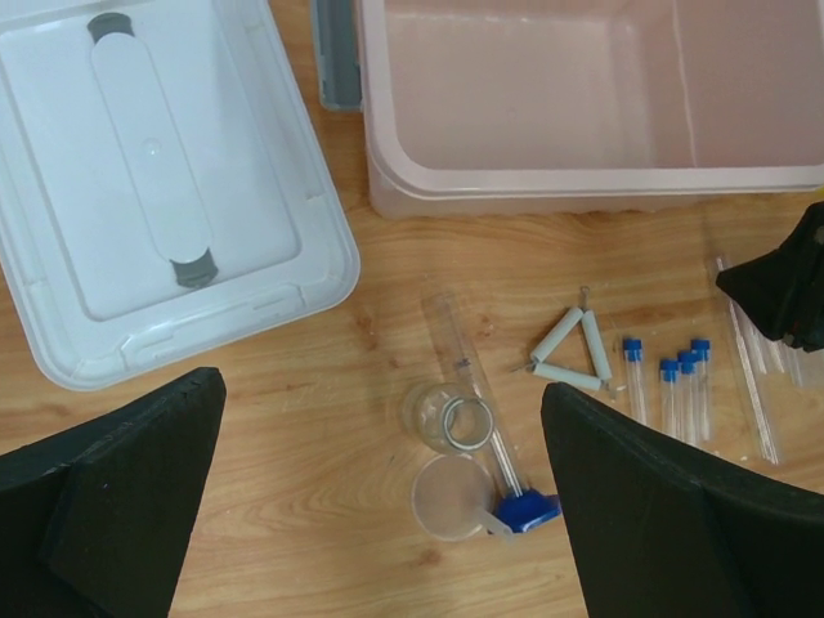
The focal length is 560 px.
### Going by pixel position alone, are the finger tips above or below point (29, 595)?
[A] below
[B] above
B

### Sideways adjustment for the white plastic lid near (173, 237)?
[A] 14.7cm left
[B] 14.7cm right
A

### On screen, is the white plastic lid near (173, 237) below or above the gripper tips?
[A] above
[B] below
A

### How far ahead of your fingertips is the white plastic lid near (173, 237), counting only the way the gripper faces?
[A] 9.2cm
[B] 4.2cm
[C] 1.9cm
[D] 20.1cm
D

